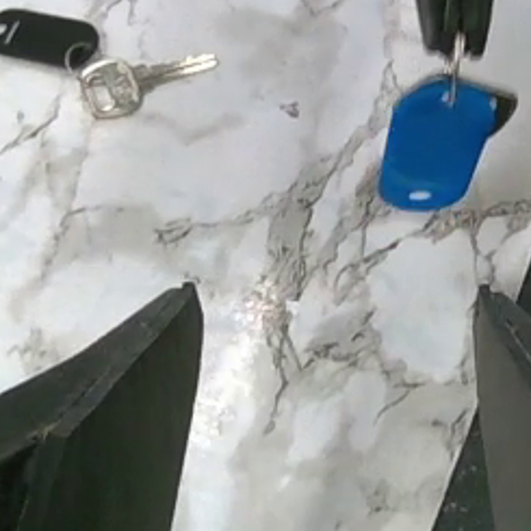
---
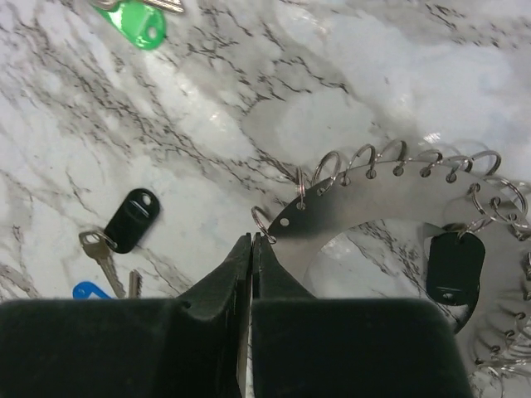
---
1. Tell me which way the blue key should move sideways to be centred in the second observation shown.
Right
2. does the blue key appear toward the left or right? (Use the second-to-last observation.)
Right
